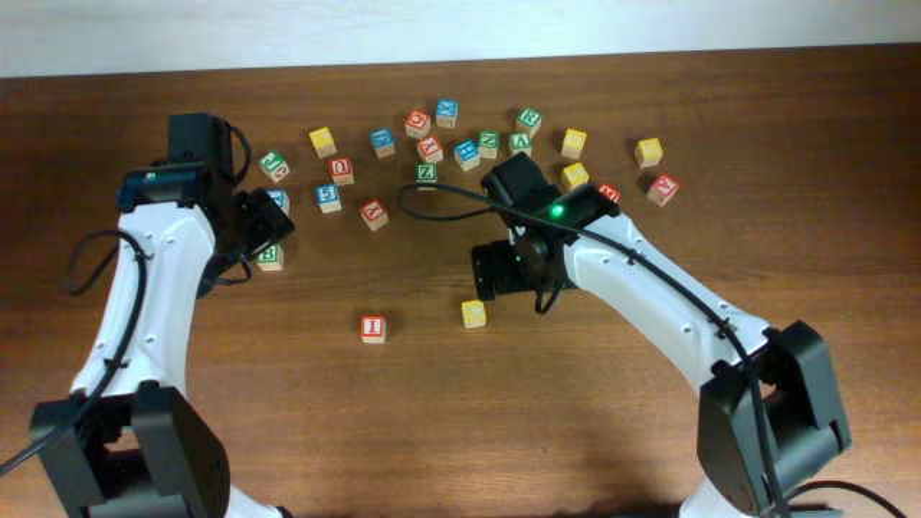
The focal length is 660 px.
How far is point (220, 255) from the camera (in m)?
0.705
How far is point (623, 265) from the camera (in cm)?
53.9
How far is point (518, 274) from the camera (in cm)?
75.3
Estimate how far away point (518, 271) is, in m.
0.747
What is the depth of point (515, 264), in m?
0.748
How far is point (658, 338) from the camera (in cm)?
52.2
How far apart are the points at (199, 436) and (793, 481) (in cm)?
42.2
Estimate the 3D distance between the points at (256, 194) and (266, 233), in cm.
6.3
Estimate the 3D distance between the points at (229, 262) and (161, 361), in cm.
29.5
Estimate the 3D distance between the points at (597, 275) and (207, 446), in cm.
33.4
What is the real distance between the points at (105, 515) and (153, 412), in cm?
9.5
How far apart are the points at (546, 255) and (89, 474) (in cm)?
39.2
